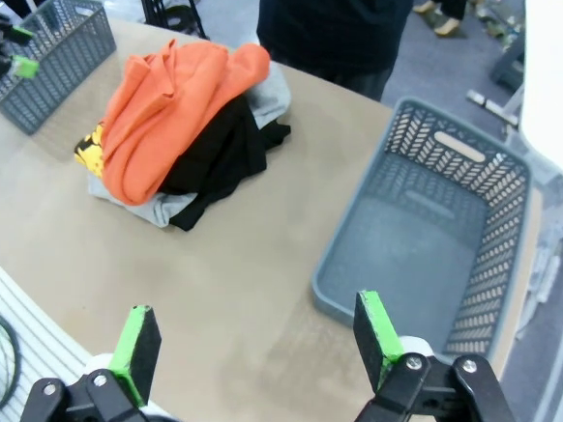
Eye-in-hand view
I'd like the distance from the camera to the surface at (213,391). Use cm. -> 41.4 centimeters
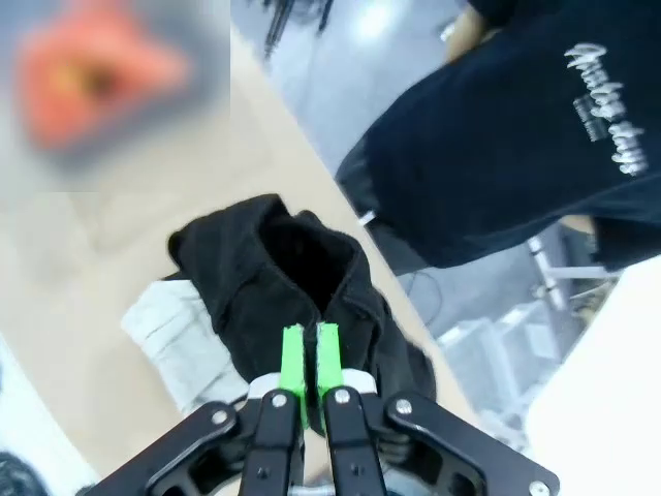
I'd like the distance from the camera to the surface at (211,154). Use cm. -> 54.7 centimeters
